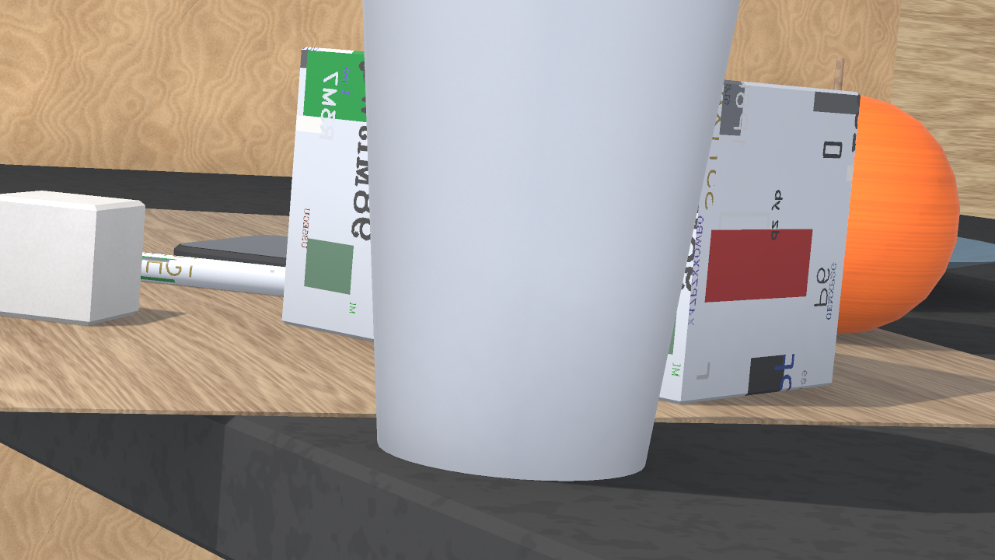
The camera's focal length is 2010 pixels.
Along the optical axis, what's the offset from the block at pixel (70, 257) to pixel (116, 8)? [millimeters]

629 mm

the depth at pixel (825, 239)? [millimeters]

491 mm

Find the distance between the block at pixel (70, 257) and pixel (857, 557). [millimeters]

247 mm

